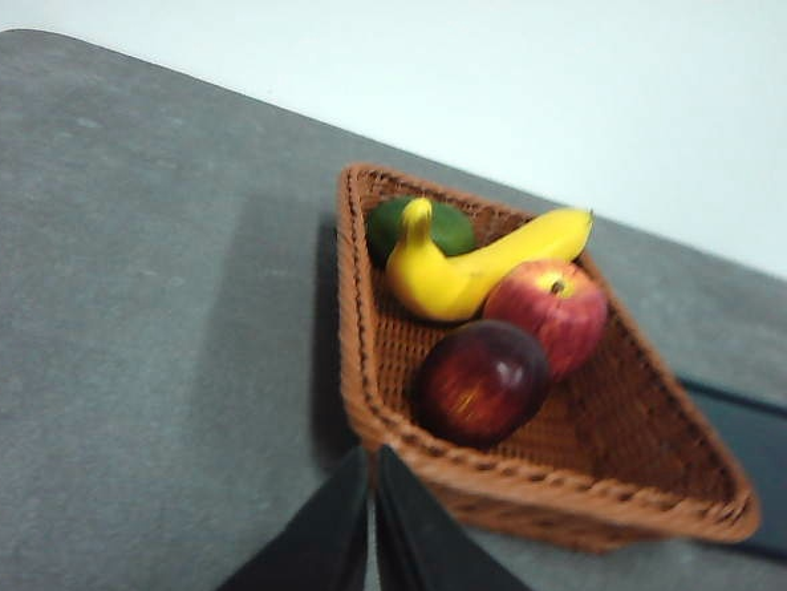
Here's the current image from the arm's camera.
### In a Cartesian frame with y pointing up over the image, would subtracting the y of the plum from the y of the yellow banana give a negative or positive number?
Positive

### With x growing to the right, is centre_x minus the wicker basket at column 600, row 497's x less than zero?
Yes

